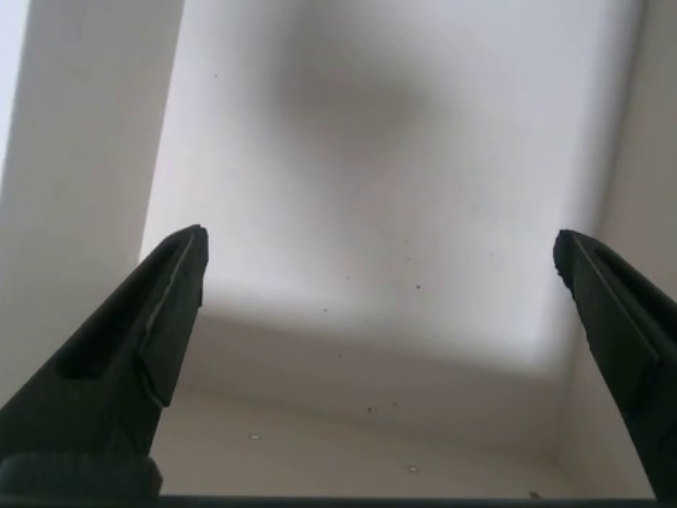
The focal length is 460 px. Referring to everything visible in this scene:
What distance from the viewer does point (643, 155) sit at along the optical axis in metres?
0.279

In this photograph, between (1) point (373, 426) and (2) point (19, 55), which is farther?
(1) point (373, 426)

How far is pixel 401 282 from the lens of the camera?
1.116 ft

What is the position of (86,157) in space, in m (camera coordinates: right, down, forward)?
(-0.139, -0.054, 0.256)

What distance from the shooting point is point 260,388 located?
0.342 m

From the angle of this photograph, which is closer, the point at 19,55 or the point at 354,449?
the point at 19,55

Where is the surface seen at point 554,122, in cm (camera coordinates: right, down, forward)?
(15.8, -9.7, 33.0)

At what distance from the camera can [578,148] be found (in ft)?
1.078

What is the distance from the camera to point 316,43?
33.7 cm

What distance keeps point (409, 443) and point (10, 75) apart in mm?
307

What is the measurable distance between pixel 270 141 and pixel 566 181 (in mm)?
221

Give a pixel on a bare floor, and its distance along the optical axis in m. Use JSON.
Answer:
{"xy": [394, 168], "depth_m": 0.343}

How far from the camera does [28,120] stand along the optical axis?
0.210 meters

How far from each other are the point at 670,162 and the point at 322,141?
0.730 feet

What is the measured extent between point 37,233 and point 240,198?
0.466 ft

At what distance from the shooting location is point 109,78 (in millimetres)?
263

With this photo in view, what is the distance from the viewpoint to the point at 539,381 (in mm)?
332

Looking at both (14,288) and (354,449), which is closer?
(14,288)
